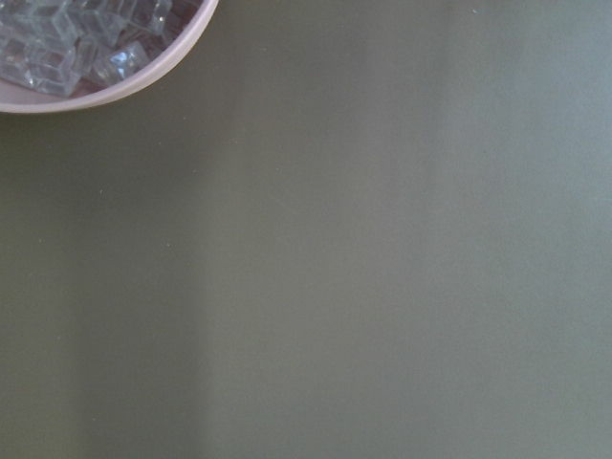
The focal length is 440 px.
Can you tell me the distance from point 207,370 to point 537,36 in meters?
0.34

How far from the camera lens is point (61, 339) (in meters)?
0.31

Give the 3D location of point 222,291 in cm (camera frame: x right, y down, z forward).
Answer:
(-6.1, 4.5, 31.6)

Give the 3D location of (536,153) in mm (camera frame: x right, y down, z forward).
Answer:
(166, -54, 320)

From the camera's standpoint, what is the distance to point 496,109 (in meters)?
0.32

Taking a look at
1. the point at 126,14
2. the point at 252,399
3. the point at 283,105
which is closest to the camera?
the point at 126,14

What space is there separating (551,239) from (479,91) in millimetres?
122

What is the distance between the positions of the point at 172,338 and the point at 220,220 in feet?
0.30

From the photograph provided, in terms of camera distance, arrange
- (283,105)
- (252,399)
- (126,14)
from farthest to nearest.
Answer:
(252,399) > (283,105) > (126,14)

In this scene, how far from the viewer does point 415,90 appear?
1.016 feet

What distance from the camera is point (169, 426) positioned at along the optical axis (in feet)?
1.06

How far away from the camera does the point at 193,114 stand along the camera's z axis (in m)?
0.30

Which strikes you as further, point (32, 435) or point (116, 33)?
point (32, 435)

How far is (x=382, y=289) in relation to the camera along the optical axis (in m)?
0.32

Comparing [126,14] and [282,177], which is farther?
[282,177]

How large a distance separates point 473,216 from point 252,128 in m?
0.17

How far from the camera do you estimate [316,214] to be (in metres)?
0.32

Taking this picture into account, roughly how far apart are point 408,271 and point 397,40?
16.3 centimetres

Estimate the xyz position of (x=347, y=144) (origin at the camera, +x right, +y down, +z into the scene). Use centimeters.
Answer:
(2.8, -5.9, 31.1)

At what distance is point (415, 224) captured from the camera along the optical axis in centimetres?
32.0

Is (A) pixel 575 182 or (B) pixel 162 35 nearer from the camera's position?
(B) pixel 162 35

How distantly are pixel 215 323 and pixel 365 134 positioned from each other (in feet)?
0.56

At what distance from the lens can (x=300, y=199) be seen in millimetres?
313
